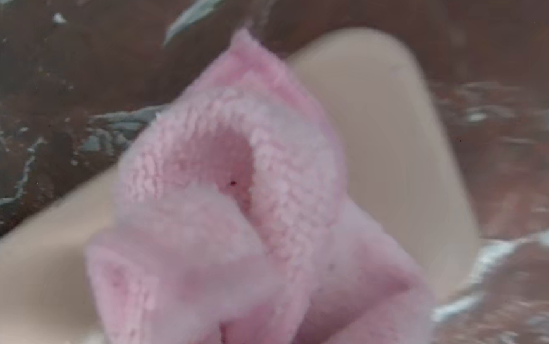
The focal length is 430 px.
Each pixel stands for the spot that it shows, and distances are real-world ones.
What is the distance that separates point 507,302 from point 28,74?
16.8 centimetres

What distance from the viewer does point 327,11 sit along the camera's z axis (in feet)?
0.417

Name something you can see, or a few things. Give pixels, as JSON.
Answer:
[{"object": "pink cloth", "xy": [254, 319]}, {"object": "beige eyeglass case", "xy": [386, 135]}]

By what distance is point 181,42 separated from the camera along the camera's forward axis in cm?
13.0

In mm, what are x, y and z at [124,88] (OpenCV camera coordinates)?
(-49, -25, 134)

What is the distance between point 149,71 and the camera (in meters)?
0.133

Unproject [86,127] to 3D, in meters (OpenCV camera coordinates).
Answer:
(-0.064, -0.014, 0.138)

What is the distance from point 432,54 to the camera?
0.129m

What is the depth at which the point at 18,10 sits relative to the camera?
13.0 centimetres

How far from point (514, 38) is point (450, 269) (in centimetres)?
5.9

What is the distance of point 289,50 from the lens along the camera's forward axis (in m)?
0.130

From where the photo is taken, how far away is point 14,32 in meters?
0.131

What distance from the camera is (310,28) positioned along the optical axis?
0.421 ft

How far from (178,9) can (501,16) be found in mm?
85

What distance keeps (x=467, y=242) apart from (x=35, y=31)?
5.67 inches
